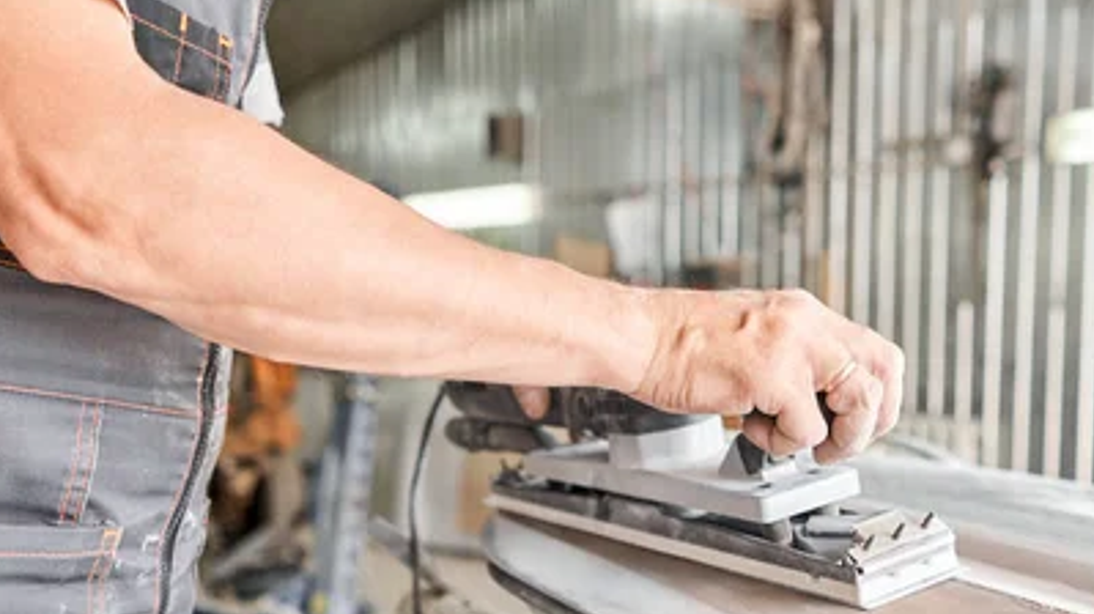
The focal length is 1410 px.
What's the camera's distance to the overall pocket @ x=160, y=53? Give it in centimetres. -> around 53.8 cm
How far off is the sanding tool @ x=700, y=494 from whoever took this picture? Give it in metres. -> around 0.689 m
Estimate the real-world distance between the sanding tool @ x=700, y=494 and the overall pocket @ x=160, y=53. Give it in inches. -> around 12.4 in
